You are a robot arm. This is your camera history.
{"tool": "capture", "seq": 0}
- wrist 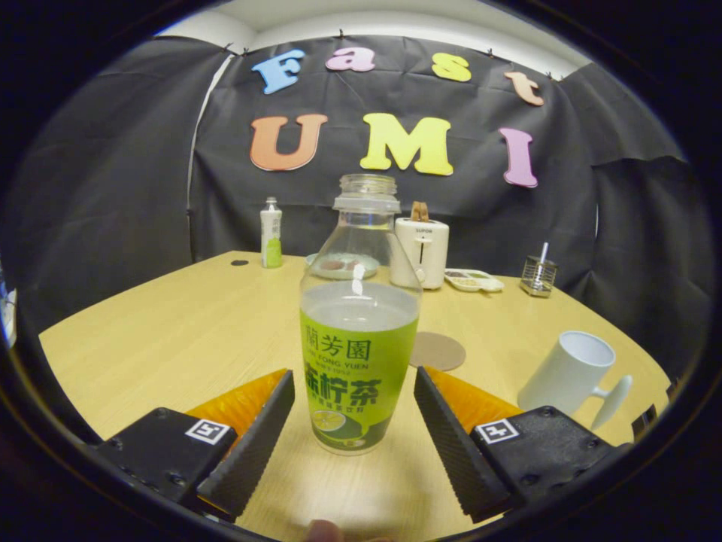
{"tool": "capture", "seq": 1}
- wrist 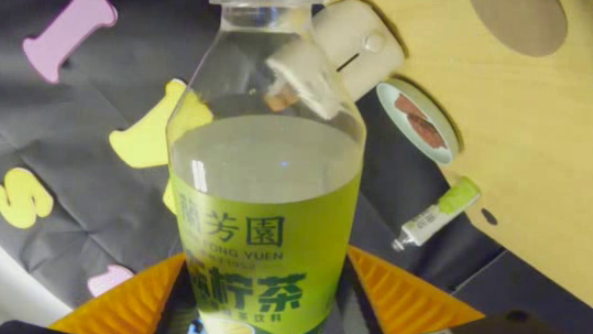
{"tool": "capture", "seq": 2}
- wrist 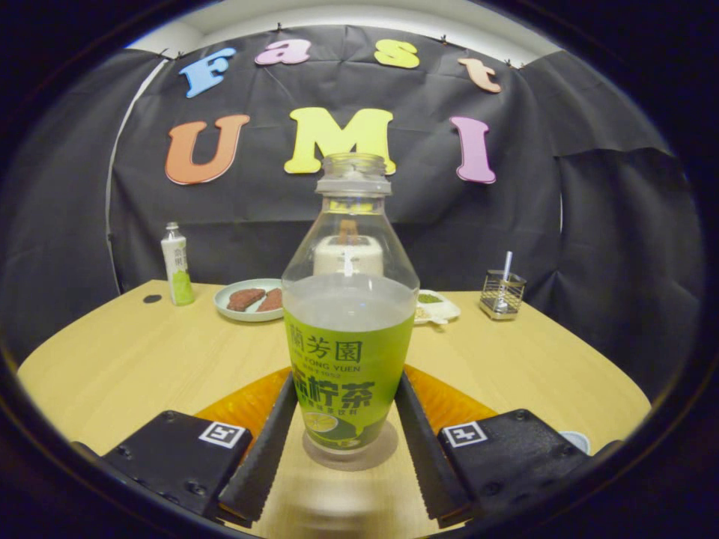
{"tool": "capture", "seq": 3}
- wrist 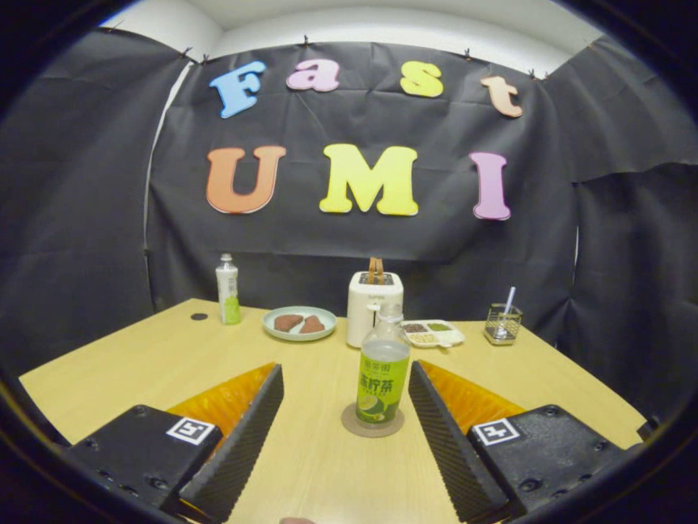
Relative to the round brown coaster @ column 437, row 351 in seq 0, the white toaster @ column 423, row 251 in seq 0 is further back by 23.9 cm.
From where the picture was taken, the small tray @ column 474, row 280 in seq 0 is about 61.8 cm away.
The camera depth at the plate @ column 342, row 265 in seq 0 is 11.3 cm.
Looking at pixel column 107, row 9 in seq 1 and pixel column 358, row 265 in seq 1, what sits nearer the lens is pixel column 358, row 265 in seq 1.
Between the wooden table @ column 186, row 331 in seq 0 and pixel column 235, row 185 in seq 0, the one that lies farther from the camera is pixel column 235, row 185 in seq 0.
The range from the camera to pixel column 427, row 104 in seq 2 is 65.1 cm.
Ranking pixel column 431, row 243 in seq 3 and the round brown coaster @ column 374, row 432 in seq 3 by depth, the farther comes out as pixel column 431, row 243 in seq 3.
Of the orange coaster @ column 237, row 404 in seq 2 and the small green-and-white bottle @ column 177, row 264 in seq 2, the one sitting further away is the small green-and-white bottle.
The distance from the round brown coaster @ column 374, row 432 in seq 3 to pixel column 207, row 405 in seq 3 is 30.5 cm.
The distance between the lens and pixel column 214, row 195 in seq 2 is 63.6 cm.
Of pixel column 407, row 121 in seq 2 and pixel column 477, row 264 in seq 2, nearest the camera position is pixel column 407, row 121 in seq 2.
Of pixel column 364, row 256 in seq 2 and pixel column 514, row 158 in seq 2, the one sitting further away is pixel column 514, row 158 in seq 2.
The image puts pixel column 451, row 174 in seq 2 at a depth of 72.1 cm.
